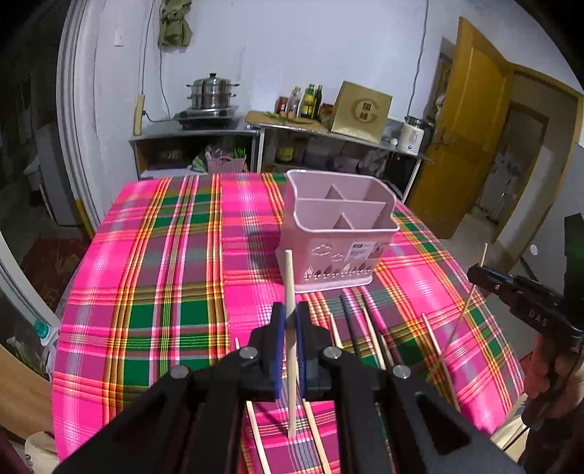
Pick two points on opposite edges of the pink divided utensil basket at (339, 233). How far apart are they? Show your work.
Physical span ≈ 17.2 cm
Edges: (332, 289), (345, 173)
Span in the image = √((345 - 332)² + (289 - 173)²) = 117 px
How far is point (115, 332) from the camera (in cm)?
21.2
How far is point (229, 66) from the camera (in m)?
1.069
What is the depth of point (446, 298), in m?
0.338
